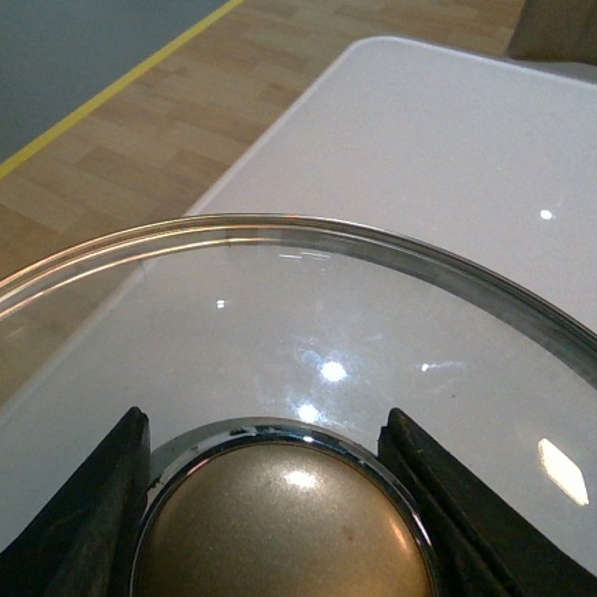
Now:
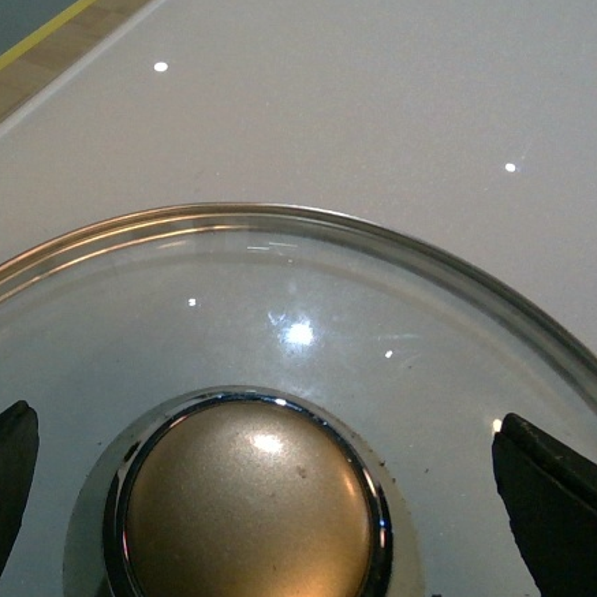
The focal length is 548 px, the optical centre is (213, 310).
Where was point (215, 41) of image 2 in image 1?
[300, 178]
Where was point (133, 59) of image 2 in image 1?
[247, 190]
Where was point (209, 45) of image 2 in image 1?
[296, 181]
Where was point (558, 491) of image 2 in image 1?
on the gripper
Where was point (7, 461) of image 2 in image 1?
on the gripper
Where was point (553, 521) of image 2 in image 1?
on the gripper
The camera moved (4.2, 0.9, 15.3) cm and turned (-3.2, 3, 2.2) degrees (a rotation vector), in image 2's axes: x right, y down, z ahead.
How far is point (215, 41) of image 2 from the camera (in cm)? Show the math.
In image 1: (300, 178)
Lens distortion: small
Corrected for the turn = (300, 178) rotated by (3.2, -3, -2.2) degrees = (266, 143)
Shift in y = 143 − 41 = 102 px
Pixels from centre = 143 − 310 = -167 px
Depth = (focal length × move down − pixels from centre × move ahead) / shift = (548 × 0.9 − (-167) × 15.3) / 102 = (493.2 − (-2555.1)) / 102 = 3048.3 / 102 = 29.9 cm
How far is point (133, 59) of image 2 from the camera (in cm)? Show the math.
In image 1: (247, 190)
Lens distortion: small
Corrected for the turn = (247, 190) rotated by (3.2, -3, -2.2) degrees = (213, 157)
Shift in y = 157 − 59 = 98 px
Pixels from centre = 157 − 310 = -153 px
Depth = (focal length × move down − pixels from centre × move ahead) / shift = (548 × 0.9 − (-153) × 15.3) / 98 = (493.2 − (-2340.9)) / 98 = 2834.1 / 98 = 28.9 cm
